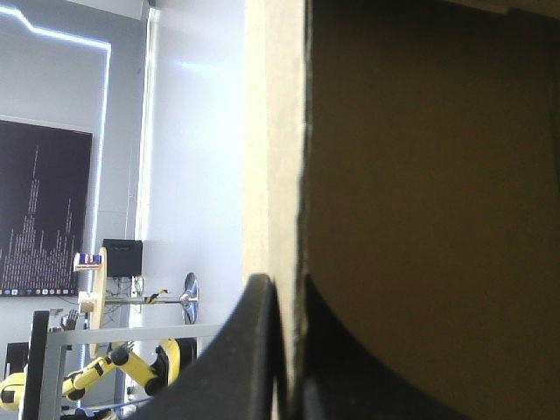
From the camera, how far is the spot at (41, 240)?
About 3352 mm from the camera.
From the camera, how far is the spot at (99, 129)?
About 3702 mm from the camera.
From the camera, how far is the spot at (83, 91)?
About 3694 mm from the camera.
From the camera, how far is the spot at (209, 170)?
About 2518 mm from the camera.
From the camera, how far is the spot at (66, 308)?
About 3338 mm from the camera.
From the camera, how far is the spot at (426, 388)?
About 150 mm from the camera.
